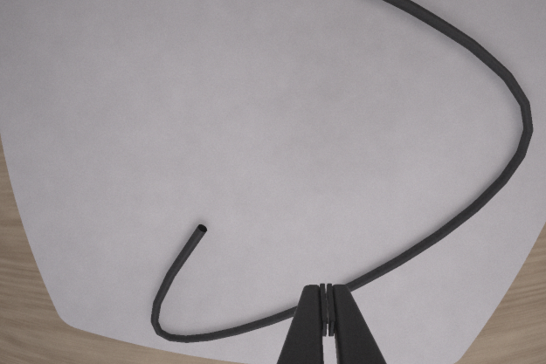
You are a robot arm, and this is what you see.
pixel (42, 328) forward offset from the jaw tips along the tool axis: 5.0 cm
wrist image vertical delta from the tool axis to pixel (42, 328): Down: 12.8 cm
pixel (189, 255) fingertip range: 8.7 cm
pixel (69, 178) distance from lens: 16.8 cm
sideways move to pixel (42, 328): Left: 25.7 cm
